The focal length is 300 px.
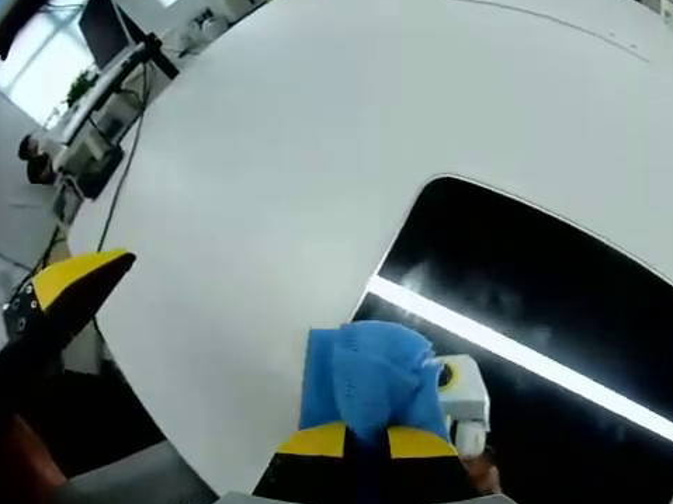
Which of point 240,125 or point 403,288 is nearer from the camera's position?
point 403,288

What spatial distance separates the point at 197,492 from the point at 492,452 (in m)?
0.18

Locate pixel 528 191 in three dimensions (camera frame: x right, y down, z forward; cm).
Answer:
(10.8, -3.8, 14.1)

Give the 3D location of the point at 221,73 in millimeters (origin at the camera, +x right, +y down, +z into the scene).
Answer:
(-169, -266, 354)

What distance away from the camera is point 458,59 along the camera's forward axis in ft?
0.68

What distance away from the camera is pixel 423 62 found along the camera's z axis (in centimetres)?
21.7

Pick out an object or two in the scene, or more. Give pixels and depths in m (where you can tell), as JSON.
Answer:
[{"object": "round white table", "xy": [308, 131], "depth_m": 0.217}, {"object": "blue cleaning cloth", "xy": [366, 381], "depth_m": 0.094}, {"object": "mirror", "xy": [545, 398]}]

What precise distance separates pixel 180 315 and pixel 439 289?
0.564ft

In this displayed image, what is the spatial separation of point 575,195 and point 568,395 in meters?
0.11

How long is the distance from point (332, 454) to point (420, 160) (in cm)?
16.2

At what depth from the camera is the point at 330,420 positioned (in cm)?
9.8

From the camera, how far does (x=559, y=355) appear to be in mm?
100

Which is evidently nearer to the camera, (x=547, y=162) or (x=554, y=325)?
(x=554, y=325)

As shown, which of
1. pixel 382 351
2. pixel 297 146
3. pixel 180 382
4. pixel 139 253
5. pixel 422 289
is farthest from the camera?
pixel 139 253

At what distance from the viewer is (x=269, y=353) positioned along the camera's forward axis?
0.15m

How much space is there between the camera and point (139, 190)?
11.48 inches

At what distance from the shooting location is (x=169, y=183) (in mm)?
265

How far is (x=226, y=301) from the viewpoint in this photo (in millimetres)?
178
